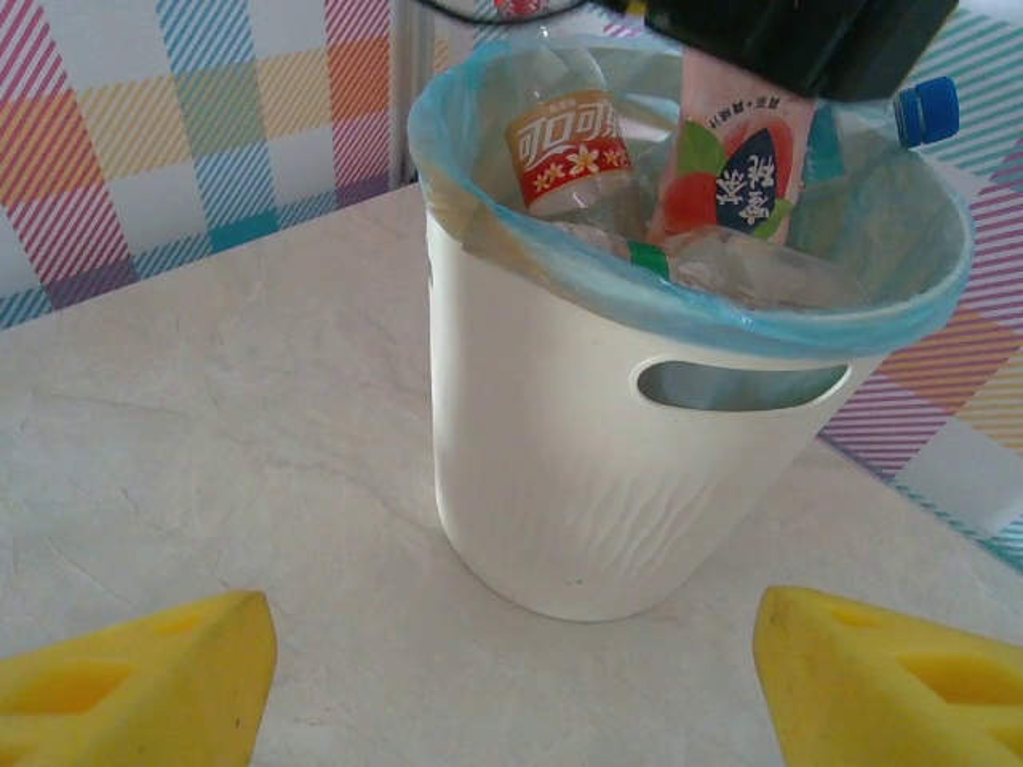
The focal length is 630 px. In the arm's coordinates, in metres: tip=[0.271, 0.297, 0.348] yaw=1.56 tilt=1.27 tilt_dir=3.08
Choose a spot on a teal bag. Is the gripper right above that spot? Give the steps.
Teal bag: at (480, 240)
Where the gripper would land: below the picture
Error right in the picture ≈ -0.005 m
Error up in the picture ≈ 0.171 m
Picture right, in the arm's axes = (cos(yaw), sin(yaw)) = (cos(1.56), sin(1.56)) = (0.011, 1.000)
Picture up, in the arm's axes = (-sin(yaw), cos(yaw)) = (-1.000, 0.011)
Move = error right · picture right + error up · picture up = -0.005 · (0.011, 1.000) + 0.171 · (-1.000, 0.011) = (-0.171, -0.003) m
New position = tip + move = (0.271, 0.297) + (-0.171, -0.003) = (0.100, 0.294) m
Distance to move = √((-0.171)² + (-0.003)²) = 0.171 m
Lined up (within 0.02 m)? 0.171 ≥ 0.02, so no
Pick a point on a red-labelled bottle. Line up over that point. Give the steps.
Red-labelled bottle: at (568, 152)
Where the gripper would land: below the picture
Error right in the picture ≈ 0.037 m
Error up in the picture ≈ 0.260 m
Picture right, in the arm's axes = (cos(yaw), sin(yaw)) = (cos(1.56), sin(1.56)) = (0.011, 1.000)
Picture up, in the arm's axes = (-sin(yaw), cos(yaw)) = (-1.000, 0.011)
Move = error right · picture right + error up · picture up = 0.037 · (0.011, 1.000) + 0.260 · (-1.000, 0.011) = (-0.260, 0.040) m
New position = tip + move = (0.271, 0.297) + (-0.260, 0.040) = (0.011, 0.337) m
Distance to move = √((-0.260)² + 0.040²) = 0.263 m
Already lined up (within 0.02 m)? 0.263 ≥ 0.02, so no
